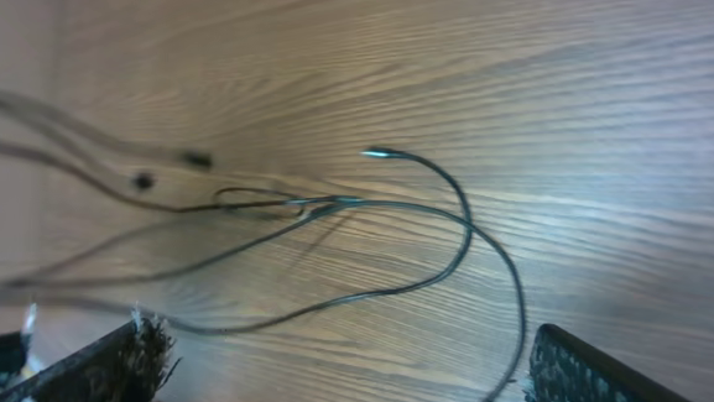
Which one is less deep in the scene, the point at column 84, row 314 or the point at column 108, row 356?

the point at column 108, row 356

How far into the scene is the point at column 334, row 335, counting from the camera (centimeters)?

42.6 centimeters

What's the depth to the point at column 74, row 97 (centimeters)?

81.6 centimeters

